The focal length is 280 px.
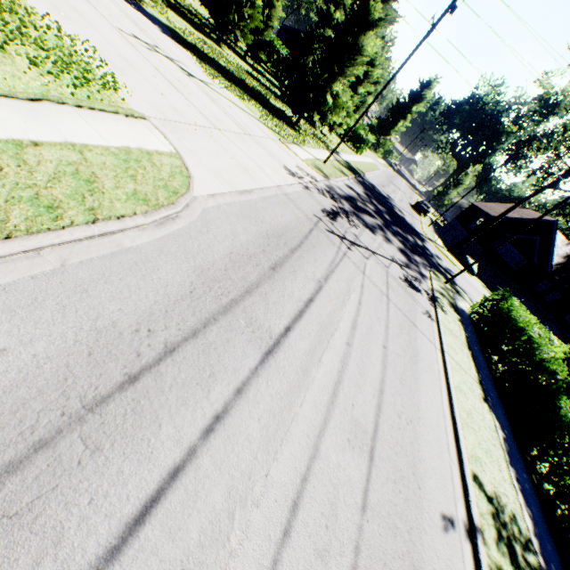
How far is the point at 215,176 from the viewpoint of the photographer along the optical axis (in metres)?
8.45

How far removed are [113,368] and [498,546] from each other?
7982 millimetres

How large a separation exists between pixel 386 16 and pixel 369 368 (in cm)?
2348

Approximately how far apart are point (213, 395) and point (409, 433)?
485 centimetres

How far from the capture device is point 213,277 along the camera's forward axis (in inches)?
224

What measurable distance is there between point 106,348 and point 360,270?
366 inches

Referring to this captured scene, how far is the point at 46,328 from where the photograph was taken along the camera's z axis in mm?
3359

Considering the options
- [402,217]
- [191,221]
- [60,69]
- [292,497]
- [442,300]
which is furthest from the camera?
[402,217]

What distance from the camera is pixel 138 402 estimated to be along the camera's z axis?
136 inches

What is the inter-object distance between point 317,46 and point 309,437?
42.7 metres

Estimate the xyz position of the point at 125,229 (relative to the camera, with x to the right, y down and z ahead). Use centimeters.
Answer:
(-283, -99, 505)

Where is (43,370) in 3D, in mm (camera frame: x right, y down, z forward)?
(-2615, 929, 3082)

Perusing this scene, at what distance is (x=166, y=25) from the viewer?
56.6 ft

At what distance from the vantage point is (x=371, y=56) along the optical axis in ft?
64.7

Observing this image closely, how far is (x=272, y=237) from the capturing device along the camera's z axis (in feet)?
27.3

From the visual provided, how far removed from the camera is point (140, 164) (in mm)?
6395

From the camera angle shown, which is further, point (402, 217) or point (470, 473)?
point (402, 217)

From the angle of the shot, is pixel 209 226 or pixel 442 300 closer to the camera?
pixel 209 226

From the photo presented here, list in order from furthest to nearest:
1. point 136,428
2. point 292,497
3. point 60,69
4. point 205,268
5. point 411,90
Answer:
point 411,90, point 60,69, point 205,268, point 292,497, point 136,428

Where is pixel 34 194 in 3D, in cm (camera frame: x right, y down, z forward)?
(-374, -135, 425)

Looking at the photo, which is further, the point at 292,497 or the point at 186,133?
the point at 186,133

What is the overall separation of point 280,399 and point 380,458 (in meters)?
2.41

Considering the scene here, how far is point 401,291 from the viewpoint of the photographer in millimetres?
12742
